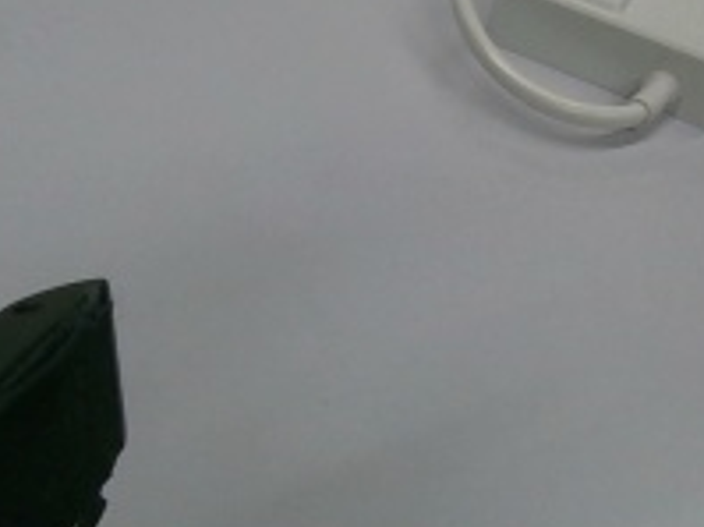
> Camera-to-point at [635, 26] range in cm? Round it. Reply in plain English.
Its depth is about 25 cm.
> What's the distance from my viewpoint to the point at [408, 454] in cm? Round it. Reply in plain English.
Roughly 17 cm from the viewpoint.
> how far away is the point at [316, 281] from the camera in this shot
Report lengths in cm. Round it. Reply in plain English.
Somewhere near 19 cm.
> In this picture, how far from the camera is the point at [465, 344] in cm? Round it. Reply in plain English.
I'd say 19 cm.
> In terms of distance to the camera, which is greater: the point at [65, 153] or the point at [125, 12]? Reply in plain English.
The point at [125, 12].
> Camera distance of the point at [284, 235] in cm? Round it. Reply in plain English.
Close to 20 cm.
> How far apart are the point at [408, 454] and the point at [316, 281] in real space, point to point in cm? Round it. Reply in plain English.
I get 5 cm.
